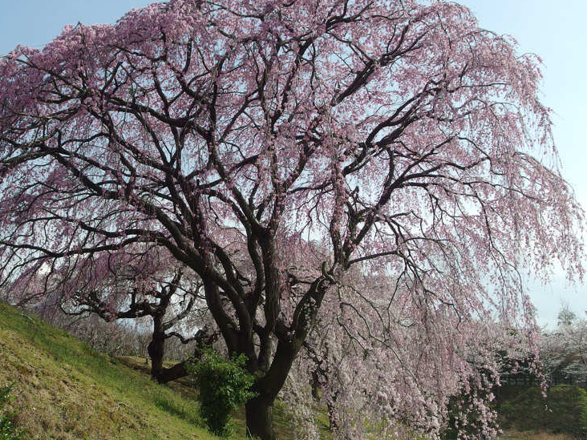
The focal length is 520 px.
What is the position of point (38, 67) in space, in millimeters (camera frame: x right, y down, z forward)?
(-4606, -2751, 9076)

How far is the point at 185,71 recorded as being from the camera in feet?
34.0

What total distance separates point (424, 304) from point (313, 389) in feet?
46.5

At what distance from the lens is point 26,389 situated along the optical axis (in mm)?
6309

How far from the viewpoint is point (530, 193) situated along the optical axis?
10157 mm

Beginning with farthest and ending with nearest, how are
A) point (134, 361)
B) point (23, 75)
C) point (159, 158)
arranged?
1. point (134, 361)
2. point (159, 158)
3. point (23, 75)

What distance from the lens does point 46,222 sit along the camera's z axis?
1140 cm

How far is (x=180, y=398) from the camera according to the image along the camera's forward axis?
38.0 feet

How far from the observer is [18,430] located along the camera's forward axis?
5455 mm

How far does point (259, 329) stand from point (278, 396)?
3693mm

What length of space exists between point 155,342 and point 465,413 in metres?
9.94

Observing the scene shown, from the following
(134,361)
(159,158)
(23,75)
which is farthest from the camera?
(134,361)

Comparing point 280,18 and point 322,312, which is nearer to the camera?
point 280,18

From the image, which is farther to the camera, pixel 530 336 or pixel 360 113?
pixel 360 113

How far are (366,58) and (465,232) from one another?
413 cm

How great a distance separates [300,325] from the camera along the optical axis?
11.4m

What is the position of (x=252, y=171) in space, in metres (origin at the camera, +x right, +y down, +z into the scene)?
(-0.90, -1.06, 11.28)

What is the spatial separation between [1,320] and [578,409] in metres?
32.1

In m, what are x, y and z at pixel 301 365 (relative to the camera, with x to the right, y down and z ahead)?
(0.21, 3.87, 13.98)

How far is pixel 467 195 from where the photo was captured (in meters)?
10.9

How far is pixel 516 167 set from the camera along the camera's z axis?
32.3 feet

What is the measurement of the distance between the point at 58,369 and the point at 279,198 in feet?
15.8
